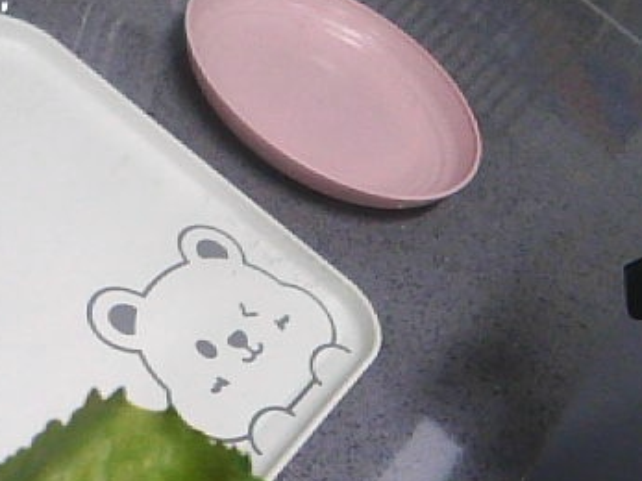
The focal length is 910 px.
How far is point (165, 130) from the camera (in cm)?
49.4
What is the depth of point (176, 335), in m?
0.406
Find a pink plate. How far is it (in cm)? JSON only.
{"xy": [339, 98], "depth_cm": 57.4}
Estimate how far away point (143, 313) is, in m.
0.405
